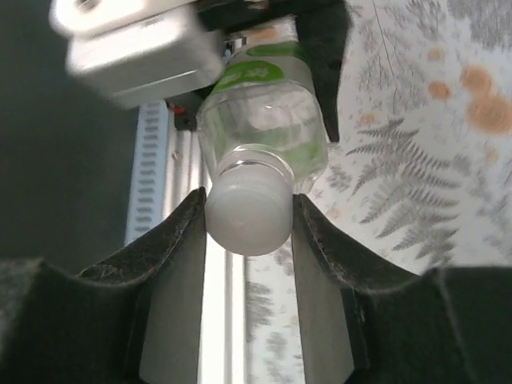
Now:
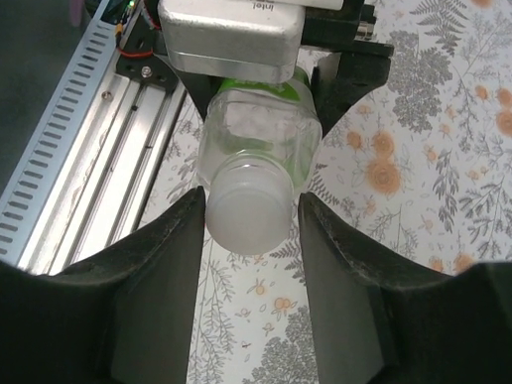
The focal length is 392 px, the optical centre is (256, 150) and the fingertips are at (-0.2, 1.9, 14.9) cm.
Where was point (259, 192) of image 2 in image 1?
[249, 193]
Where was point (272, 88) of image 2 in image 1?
[254, 76]
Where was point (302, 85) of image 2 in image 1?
[291, 59]
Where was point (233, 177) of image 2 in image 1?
[224, 180]
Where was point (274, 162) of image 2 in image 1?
[267, 151]
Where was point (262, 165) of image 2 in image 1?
[258, 157]
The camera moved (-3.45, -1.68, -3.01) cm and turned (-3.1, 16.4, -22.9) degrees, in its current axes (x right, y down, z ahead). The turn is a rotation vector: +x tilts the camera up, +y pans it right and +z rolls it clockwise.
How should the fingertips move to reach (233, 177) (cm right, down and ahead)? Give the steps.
In image 1: (224, 180)
Lens distortion: small
Without the rotation = (224, 180) rotated by (3.1, -16.4, 22.9) degrees = (103, 121)
Disparity in x = 103 − 233 = -130 px
Pixels from centre = 103 − 256 = -153 px
Depth = (focal length × move right − pixels from centre × move ahead) / disparity = (392 × (-3.45) − (-153) × (-3.01)) / (-130) = (-1352.4 − 460.53) / (-130) = -1812.93 / (-130) = 13.9 cm
Right of the camera = (x − centre x) × depth / focal length = (233 − 256) × 13.9 / 392 = -0.8 cm
Down from the camera = (y − centre y) × depth / focal length = (177 − 150) × 13.9 / 392 = 1.0 cm
Offset = (right, down, depth) − fingertips = (-0.8, 1.0, 13.9) − (-0.2, 1.9, 14.9) = (-0.6, -0.9, -1.0) cm
Between the fingers? maybe
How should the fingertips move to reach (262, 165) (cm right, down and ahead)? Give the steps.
In image 1: (258, 157)
Lens distortion: small
Without the rotation = (258, 157) rotated by (3.1, -16.4, 22.9) degrees = (147, 113)
Disparity in x = 147 − 262 = -115 px
Pixels from centre = 147 − 256 = -109 px
Depth = (focal length × move right − pixels from centre × move ahead) / disparity = (392 × (-3.45) − (-109) × (-3.01)) / (-115) = (-1352.4 − 328.09) / (-115) = -1680.49 / (-115) = 14.6 cm
Right of the camera = (x − centre x) × depth / focal length = (262 − 256) × 14.6 / 392 = 0.2 cm
Down from the camera = (y − centre y) × depth / focal length = (165 − 150) × 14.6 / 392 = 0.6 cm
Offset = (right, down, depth) − fingertips = (0.2, 0.6, 14.6) − (-0.2, 1.9, 14.9) = (0.4, -1.3, -0.3) cm
Between the fingers? maybe
